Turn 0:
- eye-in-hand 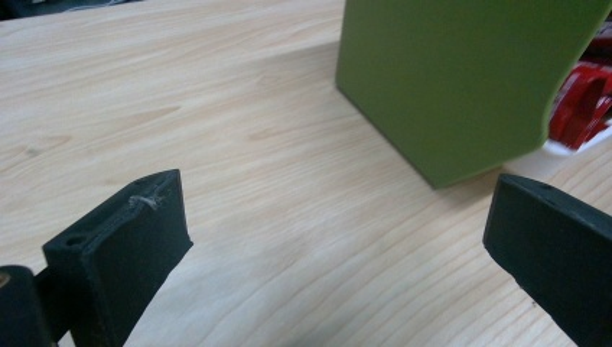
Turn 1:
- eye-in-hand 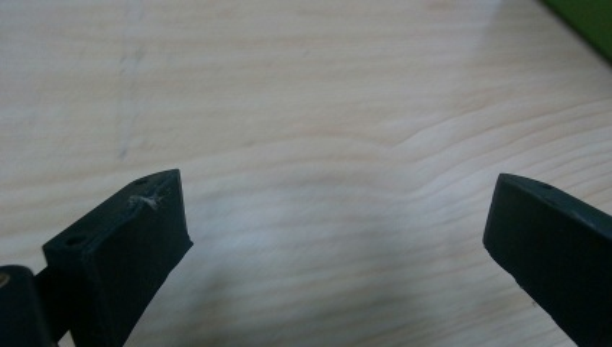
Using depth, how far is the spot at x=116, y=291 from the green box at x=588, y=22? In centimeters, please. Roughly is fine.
28 cm.

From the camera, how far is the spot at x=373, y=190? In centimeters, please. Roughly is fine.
14 cm.

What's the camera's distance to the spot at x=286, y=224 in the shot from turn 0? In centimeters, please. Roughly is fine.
17 cm.

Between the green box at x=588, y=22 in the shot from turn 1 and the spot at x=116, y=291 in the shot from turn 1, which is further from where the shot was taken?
The green box at x=588, y=22 in the shot from turn 1.

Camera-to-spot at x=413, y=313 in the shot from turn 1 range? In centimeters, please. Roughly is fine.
11 cm.

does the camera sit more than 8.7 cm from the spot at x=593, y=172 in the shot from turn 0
Yes.

